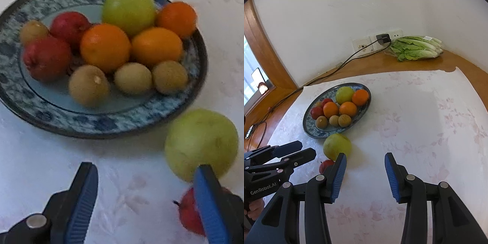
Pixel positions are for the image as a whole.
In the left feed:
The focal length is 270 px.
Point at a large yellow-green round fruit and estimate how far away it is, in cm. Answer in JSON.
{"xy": [201, 142], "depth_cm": 14.3}
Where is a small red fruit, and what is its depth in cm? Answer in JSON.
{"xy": [190, 214], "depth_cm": 13.5}
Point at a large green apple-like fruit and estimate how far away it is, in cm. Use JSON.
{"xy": [129, 10], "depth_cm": 19.4}
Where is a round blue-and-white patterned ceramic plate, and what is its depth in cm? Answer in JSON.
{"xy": [11, 83], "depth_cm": 17.2}
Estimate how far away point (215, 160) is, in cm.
14.3
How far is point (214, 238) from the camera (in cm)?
8.2
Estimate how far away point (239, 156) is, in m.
0.186
